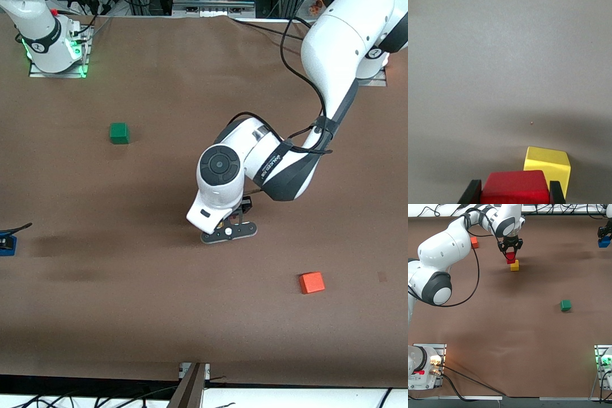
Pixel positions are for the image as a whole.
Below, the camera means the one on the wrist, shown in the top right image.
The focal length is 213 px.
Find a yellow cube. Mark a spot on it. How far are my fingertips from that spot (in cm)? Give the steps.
Where the fingertips would meet: at (514, 191), depth ≈ 16.4 cm
Yellow cube: at (548, 167), depth ≈ 22.7 cm
Forward = object depth - fingertip depth = 22.7 - 16.4 = 6.3 cm
Right of the fingertips ≈ 3.2 cm
Down from the fingertips ≈ -0.2 cm
Total distance = sqrt(forward^2 + right^2 + down^2) = sqrt(6.3^2 + 3.2^2 + (-0.2)^2) = 7.1 cm
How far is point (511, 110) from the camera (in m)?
0.27
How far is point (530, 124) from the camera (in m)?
0.27
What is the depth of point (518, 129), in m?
0.27
